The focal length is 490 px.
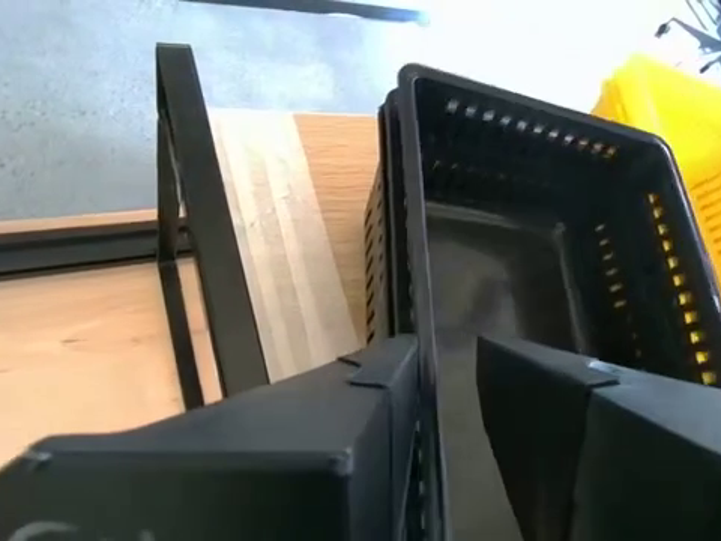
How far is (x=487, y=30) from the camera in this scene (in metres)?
1.933

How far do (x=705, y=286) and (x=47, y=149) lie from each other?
1.255 metres

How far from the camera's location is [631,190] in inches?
8.13

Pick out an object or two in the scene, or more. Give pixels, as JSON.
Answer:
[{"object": "top black basket", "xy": [546, 257]}]

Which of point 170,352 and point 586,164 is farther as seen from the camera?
point 170,352

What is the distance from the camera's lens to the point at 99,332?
29.3 cm

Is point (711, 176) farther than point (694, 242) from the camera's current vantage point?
Yes

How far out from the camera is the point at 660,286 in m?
0.190

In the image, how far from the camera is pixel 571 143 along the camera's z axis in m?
0.197

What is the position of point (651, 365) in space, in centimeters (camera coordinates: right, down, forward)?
(12.0, 3.9, 19.0)

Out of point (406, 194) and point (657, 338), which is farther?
point (657, 338)

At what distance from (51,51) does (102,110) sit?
193mm

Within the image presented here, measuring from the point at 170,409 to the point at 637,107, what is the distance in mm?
293

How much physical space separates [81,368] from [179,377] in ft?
0.167

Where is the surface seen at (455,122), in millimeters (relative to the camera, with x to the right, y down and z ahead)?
(38, -58, 189)

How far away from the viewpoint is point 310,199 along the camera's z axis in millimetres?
239

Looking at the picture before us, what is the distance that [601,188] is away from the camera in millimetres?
216

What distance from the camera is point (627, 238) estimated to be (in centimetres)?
20.6
